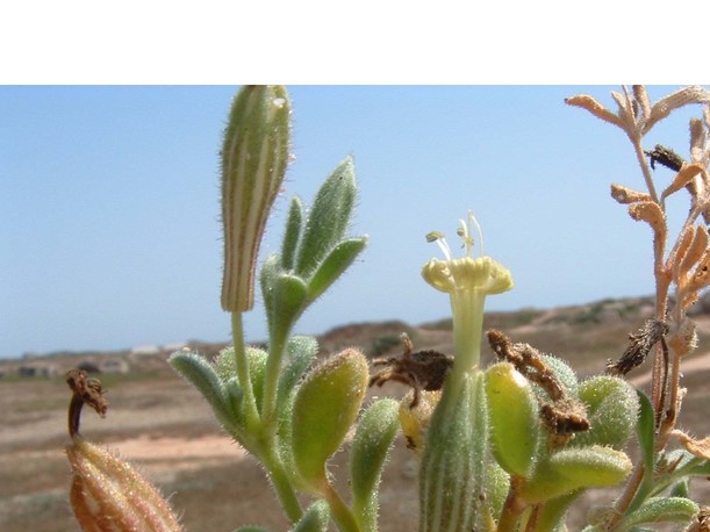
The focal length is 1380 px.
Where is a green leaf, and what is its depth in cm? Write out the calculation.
Position in the image: (327, 412)
Endpoints: (301, 479), (350, 350)
Span in pixels = √((350 - 301)² + (479 - 350)²) = 138 px
True span ≈ 1.2 cm
Distance from the camera = focal length × true span / span in pixels = 1380 × 1.2 / 138 = 12.0 cm
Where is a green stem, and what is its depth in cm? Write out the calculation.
Position in the image: (244, 374)
Endpoints: (234, 310), (253, 436)
Span in pixels = √((253 - 234)² + (436 - 310)²) = 127 px
True span ≈ 1.1 cm
Distance from the camera = focal length × true span / span in pixels = 1380 × 1.1 / 127 = 12.0 cm
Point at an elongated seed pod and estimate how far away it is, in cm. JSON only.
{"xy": [449, 507], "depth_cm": 11.0}
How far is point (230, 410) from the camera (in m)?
0.122
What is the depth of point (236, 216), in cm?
12.3
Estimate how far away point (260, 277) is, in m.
0.130
